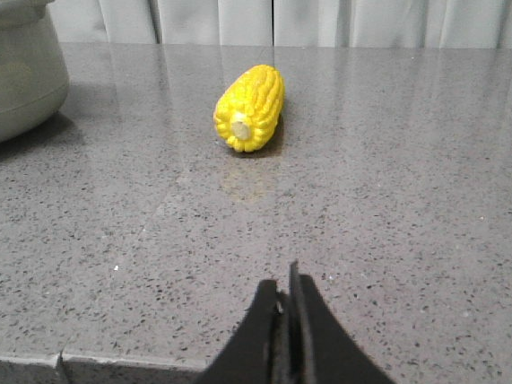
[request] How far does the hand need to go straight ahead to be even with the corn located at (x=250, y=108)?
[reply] Roughly 0.247 m
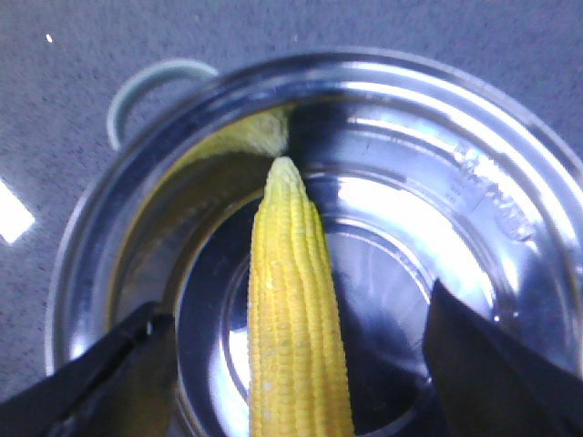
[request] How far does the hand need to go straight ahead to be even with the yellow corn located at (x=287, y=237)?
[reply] Roughly 0.115 m
